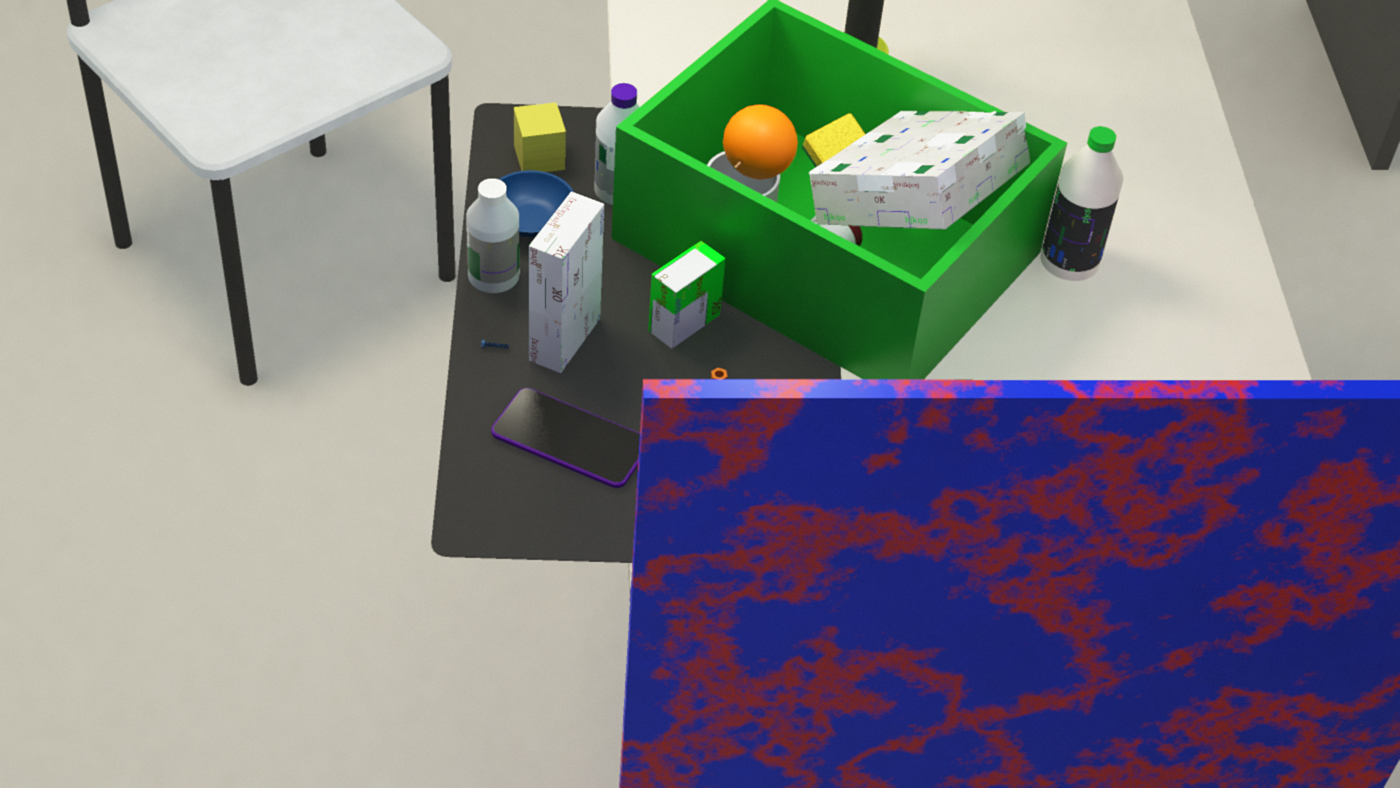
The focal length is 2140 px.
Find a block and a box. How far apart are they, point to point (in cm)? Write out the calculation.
Block: at (539, 137), depth ~ 248.8 cm
Box: at (565, 281), depth ~ 222.1 cm
Offset across the image ~ 18.8 cm
Depth offset = 248.8 - 222.1 = 26.7 cm
Total distance = sqrt(offset across the image**2 + depth offset**2) = sqrt(18.8**2 + 26.7**2) = 32.7 cm
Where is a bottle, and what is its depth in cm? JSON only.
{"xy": [493, 239], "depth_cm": 233.1}
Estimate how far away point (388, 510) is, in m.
3.184
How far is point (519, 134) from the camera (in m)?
2.503
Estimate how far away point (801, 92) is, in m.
2.552
